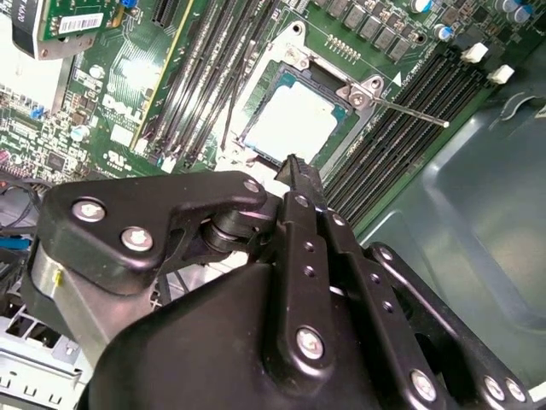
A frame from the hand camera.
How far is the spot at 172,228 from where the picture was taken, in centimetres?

The depth is 9.2 cm.

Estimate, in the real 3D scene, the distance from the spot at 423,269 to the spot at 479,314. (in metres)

Around 0.045 m, point to point.

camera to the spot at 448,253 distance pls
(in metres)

0.180 m.

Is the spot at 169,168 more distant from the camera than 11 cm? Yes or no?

Yes.

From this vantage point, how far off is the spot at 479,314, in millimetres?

The camera is 147 mm from the spot at 479,314.

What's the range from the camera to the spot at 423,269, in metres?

Approximately 0.190 m.

